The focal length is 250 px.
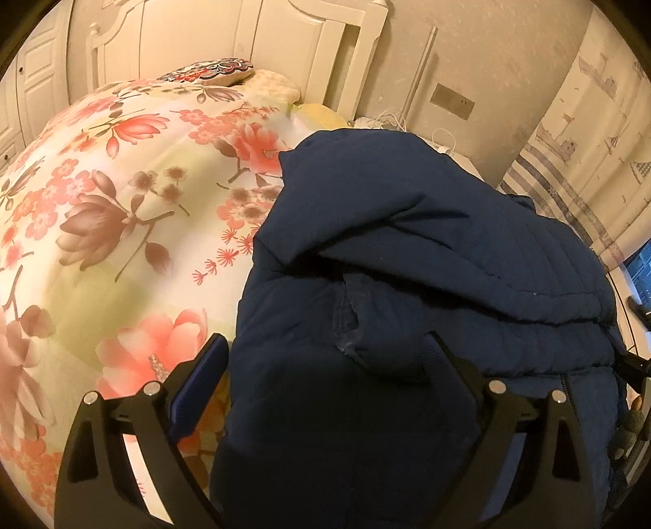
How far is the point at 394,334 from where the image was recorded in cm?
10.3

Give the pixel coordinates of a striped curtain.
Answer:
[570, 155]

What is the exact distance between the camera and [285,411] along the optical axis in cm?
8.2

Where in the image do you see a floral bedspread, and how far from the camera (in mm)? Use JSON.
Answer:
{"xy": [122, 228], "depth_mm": 102}

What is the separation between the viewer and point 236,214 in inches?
6.25

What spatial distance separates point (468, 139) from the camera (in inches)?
31.77

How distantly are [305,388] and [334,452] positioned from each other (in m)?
0.03

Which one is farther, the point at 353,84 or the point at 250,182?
the point at 353,84

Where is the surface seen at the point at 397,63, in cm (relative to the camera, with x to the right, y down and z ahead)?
(26.1, -72.9, 64.4)

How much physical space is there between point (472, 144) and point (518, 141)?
238 millimetres

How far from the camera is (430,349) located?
9.6cm

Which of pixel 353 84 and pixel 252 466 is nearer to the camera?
pixel 252 466

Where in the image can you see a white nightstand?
[465, 163]

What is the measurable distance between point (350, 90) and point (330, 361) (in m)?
0.92

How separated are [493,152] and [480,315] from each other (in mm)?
1085

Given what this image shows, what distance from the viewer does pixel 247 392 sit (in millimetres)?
86

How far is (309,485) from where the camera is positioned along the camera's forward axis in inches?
2.55

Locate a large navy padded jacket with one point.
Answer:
(427,261)

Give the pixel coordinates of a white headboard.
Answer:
(261,45)

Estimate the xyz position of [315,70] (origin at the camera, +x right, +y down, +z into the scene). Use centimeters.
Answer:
(-3.0, -69.0, 67.8)

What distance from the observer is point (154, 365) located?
0.09 metres

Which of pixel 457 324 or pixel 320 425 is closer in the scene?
pixel 320 425
